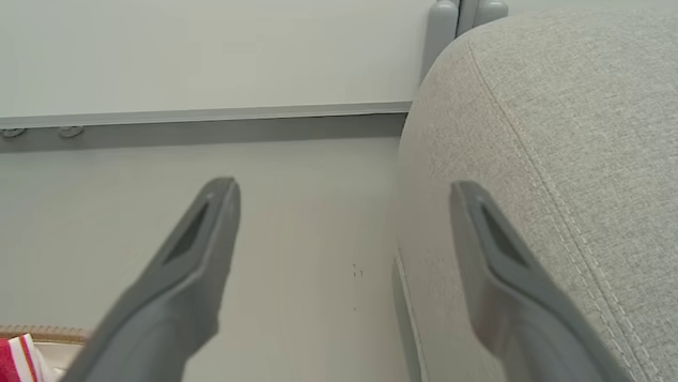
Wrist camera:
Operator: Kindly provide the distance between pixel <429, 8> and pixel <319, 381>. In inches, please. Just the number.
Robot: 18.9
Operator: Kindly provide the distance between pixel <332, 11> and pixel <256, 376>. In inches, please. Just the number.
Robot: 17.7
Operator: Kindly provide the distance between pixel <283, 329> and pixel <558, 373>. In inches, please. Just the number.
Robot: 21.6
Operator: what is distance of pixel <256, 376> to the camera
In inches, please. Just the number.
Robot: 21.9
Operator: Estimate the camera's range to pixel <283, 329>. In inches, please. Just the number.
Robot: 23.5
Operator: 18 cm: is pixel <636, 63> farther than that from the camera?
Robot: yes
